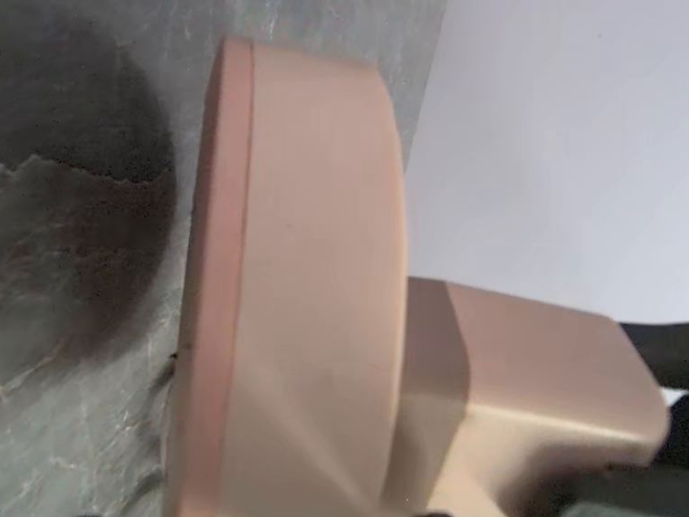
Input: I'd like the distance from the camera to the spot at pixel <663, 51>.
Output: 56.1 cm
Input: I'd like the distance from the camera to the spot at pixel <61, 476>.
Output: 14.3 cm
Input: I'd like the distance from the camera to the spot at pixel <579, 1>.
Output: 55.7 cm
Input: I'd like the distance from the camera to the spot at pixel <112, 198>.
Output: 13.1 cm
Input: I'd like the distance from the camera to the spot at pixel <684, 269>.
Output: 60.6 cm
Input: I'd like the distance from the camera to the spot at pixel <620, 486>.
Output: 10.6 cm
